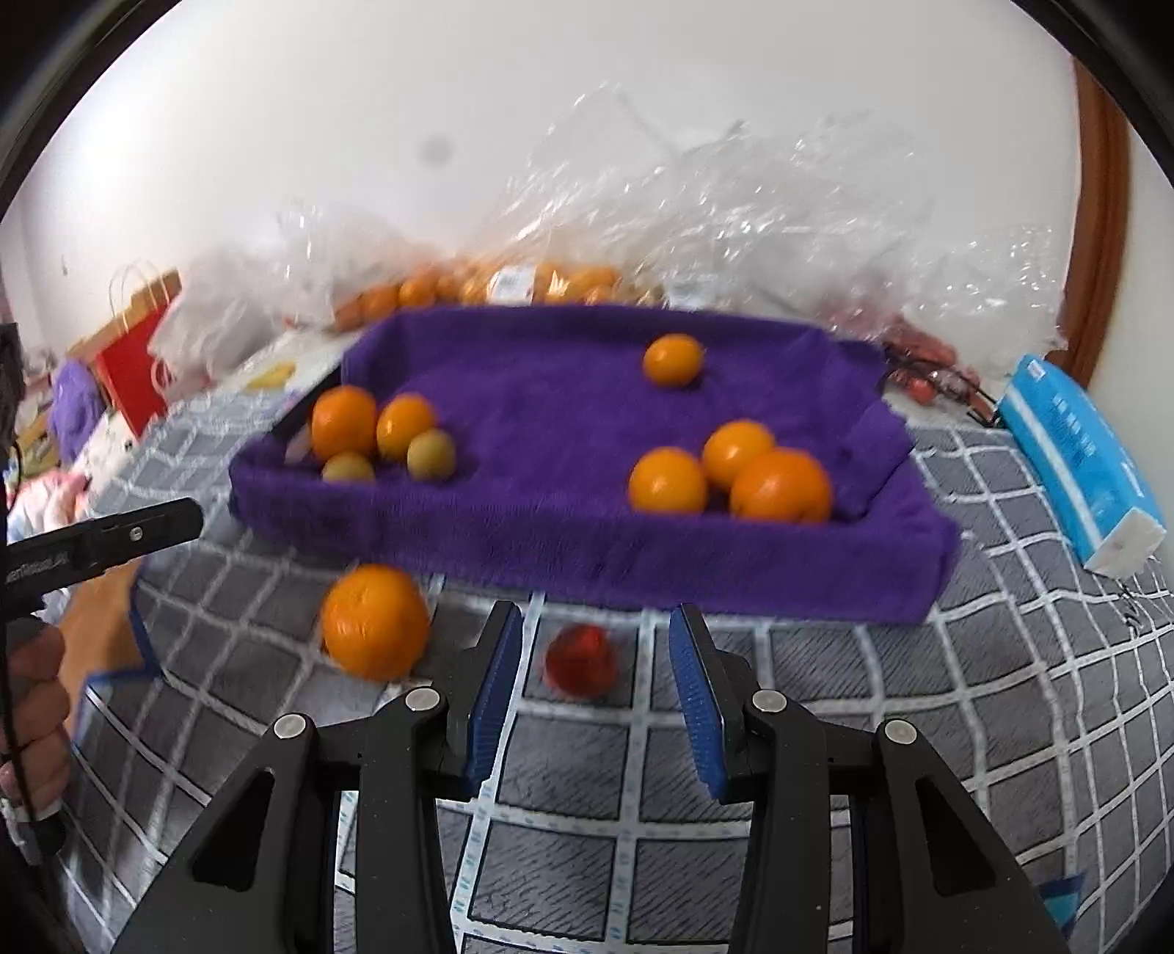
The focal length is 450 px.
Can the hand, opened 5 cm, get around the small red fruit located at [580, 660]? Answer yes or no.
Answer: yes
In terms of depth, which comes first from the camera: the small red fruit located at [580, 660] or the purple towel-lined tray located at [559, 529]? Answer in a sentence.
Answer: The small red fruit is nearer the lens.
